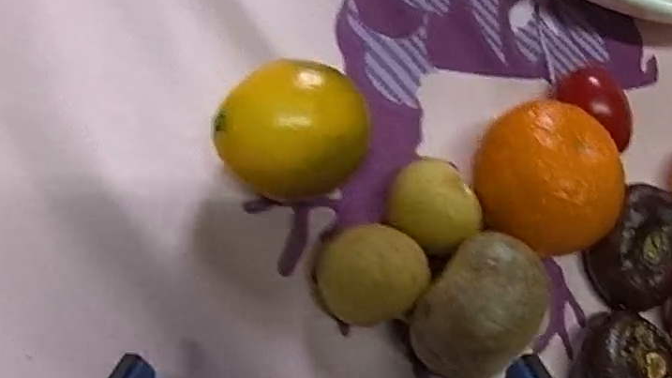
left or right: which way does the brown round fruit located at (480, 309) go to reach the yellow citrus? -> left
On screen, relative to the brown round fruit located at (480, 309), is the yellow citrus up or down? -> up
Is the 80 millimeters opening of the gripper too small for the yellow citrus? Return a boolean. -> false
